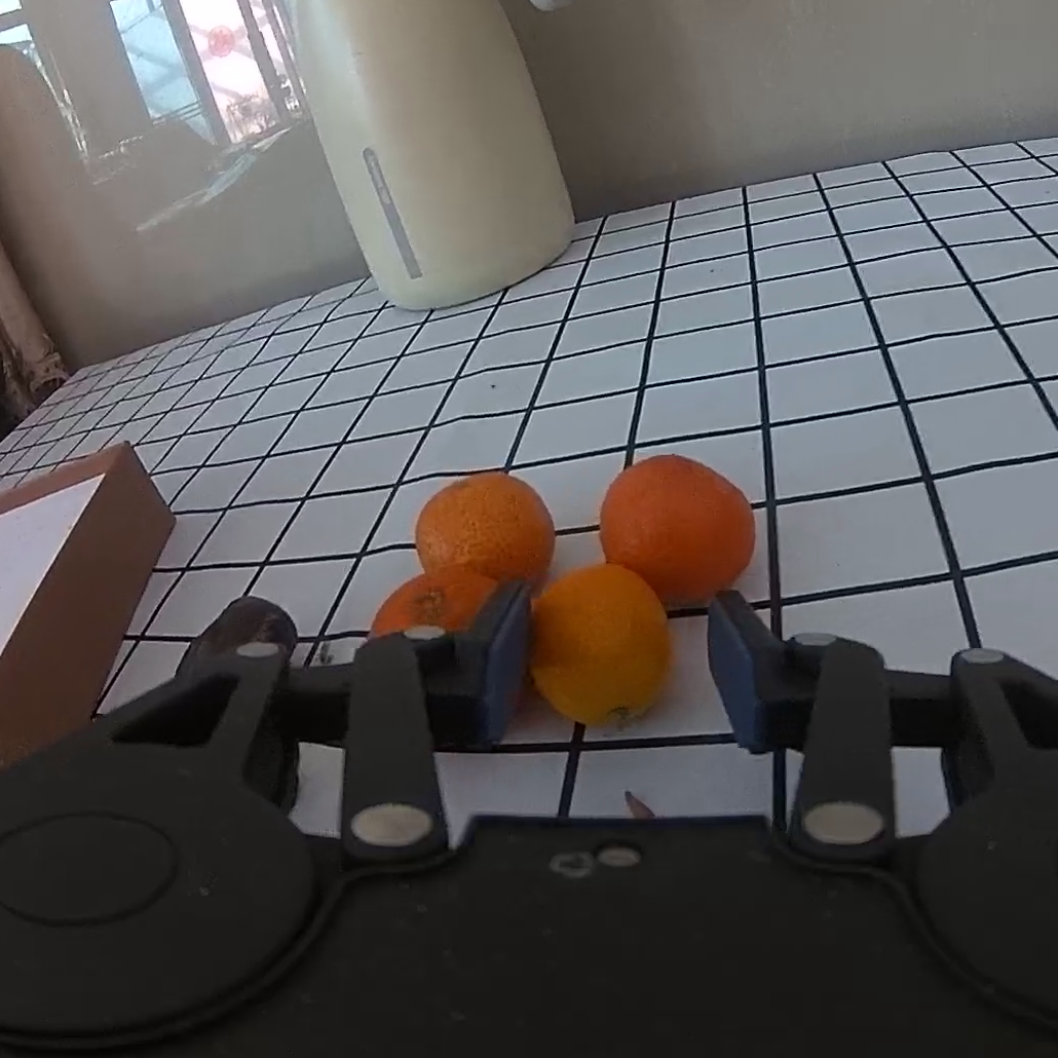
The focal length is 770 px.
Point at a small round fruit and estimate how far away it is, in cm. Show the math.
Position in the image: (601, 643)
Endpoints: (600, 565), (600, 723)
Apparent size = 723 - 565 = 158 px
Real size ~ 3.5 cm
Depth = focal length * real size / apparent size = 770 * 3.5 / 158 = 17.1 cm
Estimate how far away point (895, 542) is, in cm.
19.4
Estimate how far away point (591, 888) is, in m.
0.050
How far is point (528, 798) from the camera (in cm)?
15.8
